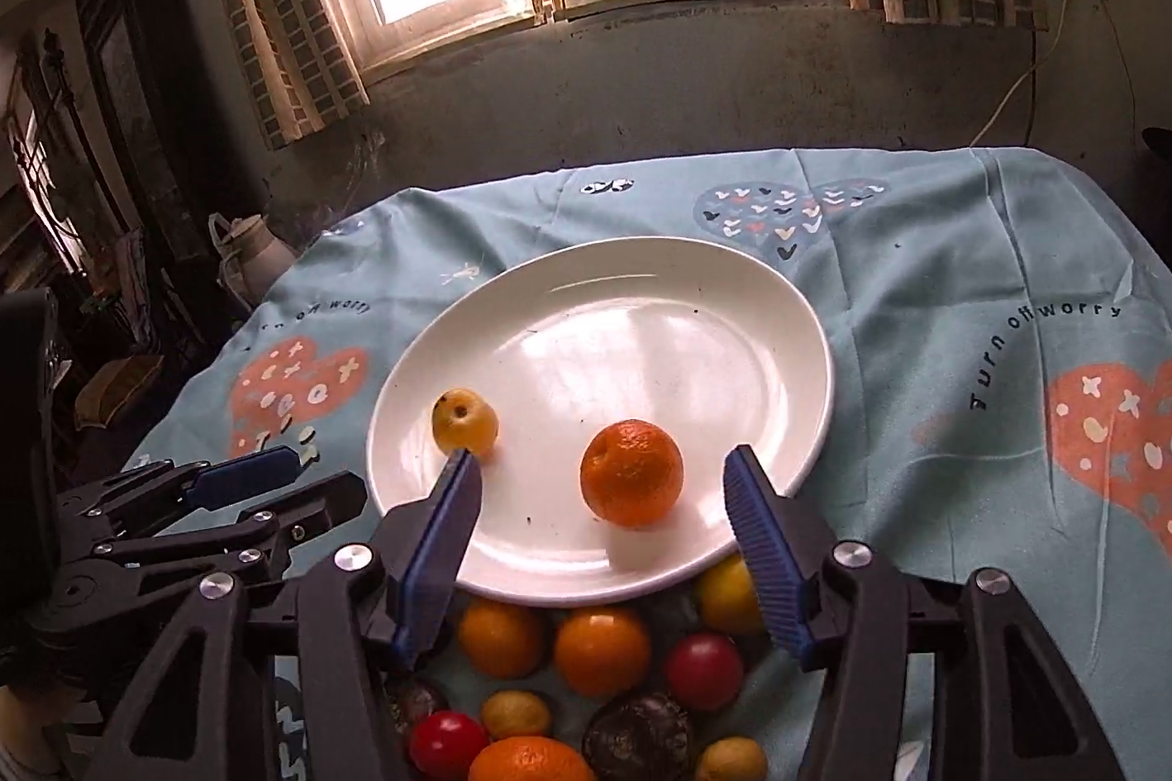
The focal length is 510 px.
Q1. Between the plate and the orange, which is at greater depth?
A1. the plate

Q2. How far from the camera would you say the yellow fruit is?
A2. roughly 259 millimetres

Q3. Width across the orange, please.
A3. roughly 45 millimetres

